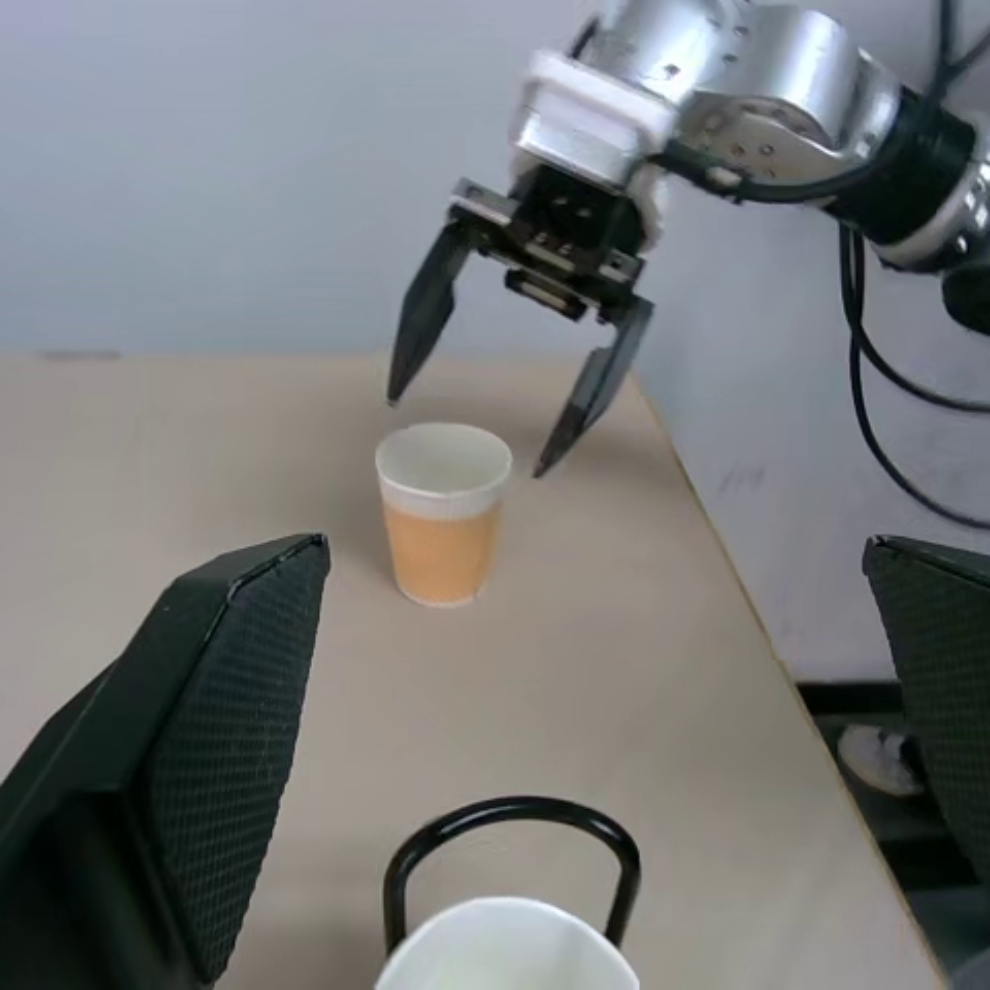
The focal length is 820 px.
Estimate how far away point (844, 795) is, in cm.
36.7
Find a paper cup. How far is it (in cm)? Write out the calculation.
Pixel: (458, 489)
Endpoints: (443, 423), (443, 605)
Apparent size = 605 − 423 = 182 px
Physical size ≈ 10.0 cm
Distance from the camera = focal length × physical size / apparent size = 820 × 10.0 / 182 = 45.1 cm
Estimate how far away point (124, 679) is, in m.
0.067
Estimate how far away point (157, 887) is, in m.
0.063
